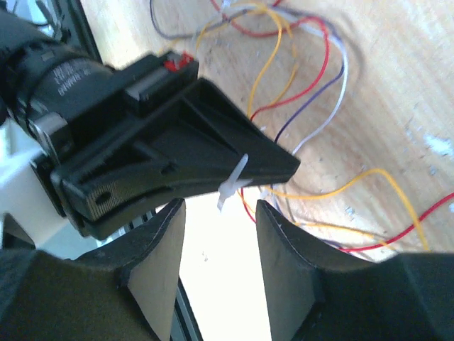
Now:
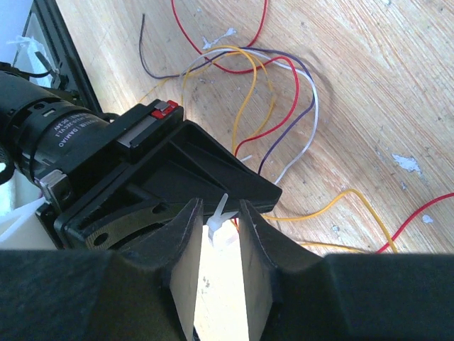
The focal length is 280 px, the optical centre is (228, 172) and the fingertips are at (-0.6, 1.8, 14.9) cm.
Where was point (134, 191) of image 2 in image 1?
[141, 148]
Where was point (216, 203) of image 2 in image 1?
[230, 168]
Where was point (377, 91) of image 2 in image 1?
[416, 64]
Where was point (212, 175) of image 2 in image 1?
[227, 139]
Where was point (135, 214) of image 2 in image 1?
[142, 174]
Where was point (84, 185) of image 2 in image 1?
[86, 136]
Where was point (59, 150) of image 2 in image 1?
[58, 98]
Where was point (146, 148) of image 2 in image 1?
[156, 103]
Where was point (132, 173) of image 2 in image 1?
[140, 129]
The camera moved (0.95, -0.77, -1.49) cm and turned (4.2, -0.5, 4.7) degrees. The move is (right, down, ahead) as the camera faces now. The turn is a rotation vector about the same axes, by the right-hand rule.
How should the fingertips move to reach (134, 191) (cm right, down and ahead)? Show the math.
In image 1: (141, 148)
Lens distortion: small
Corrected for the turn = (141, 148) rotated by (-4.2, 0.5, -4.7) degrees = (143, 176)
Shift in y = 176 − 191 = -15 px
Pixels from centre = 176 − 172 = 4 px
Depth = (focal length × move down − pixels from centre × move ahead) ÷ shift = (280 × (-0.77) − 4 × (-1.49)) ÷ (-15) = (-215.6 − (-5.96)) ÷ (-15) = -209.64 ÷ (-15) = 14.0 cm
Right of the camera = (x − centre x) × depth ÷ focal length = (134 − 228) × 14.0 ÷ 280 = -4.7 cm
Down from the camera = (y − centre y) × depth ÷ focal length = (191 − 172) × 14.0 ÷ 280 = 0.9 cm
From the fingertips = (right, down, depth) − fingertips = (-4.7, 0.9, 14.0) − (-0.6, 1.8, 14.9) = (-4.1, -0.9, -0.9) cm
Between the fingers? maybe
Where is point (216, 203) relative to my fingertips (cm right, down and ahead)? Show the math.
In image 1: (230, 168)
Lens distortion: small
Corrected for the turn = (230, 168) rotated by (-4.2, 0.5, -4.7) degrees = (233, 188)
Shift in x = 233 − 216 = 17 px
Pixels from centre = 233 − 228 = 5 px
Depth = (focal length × move right − pixels from centre × move ahead) ÷ shift = (280 × 0.95 − 5 × (-1.49)) ÷ 17 = (266 − (-7.45)) ÷ 17 = 273.45 ÷ 17 = 16.1 cm
Right of the camera = (x − centre x) × depth ÷ focal length = (216 − 228) × 16.1 ÷ 280 = -0.7 cm
Down from the camera = (y − centre y) × depth ÷ focal length = (203 − 172) × 16.1 ÷ 280 = 1.8 cm
From the fingertips = (right, down, depth) − fingertips = (-0.7, 1.8, 16.1) − (-0.6, 1.8, 14.9) = (-0.1, 0.0, 1.2) cm
Between the fingers? maybe
